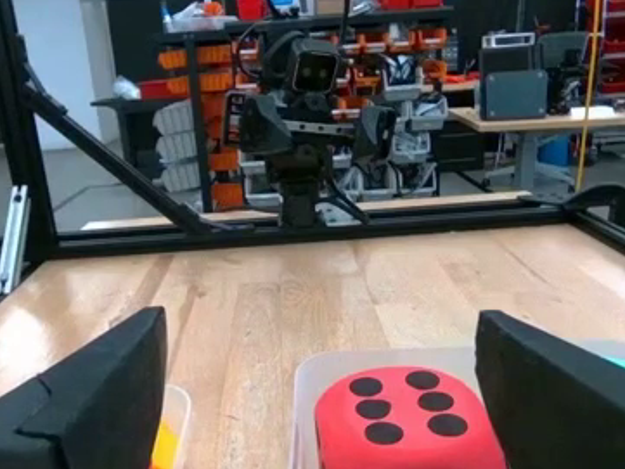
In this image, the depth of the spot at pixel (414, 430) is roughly 25.0 cm.
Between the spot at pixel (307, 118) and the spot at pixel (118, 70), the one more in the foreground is the spot at pixel (307, 118).
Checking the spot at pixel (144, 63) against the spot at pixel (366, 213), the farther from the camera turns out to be the spot at pixel (144, 63).
